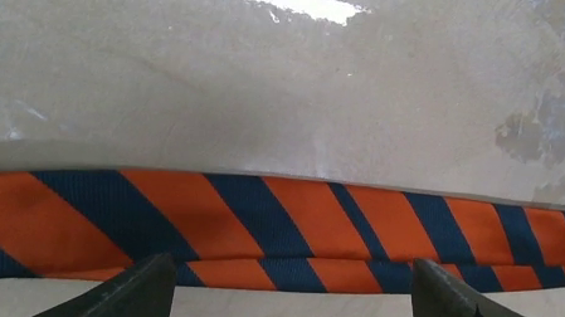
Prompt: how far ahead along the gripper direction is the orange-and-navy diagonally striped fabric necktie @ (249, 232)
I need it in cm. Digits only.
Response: 4

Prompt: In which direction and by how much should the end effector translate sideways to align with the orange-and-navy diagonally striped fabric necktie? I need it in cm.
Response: 2 left

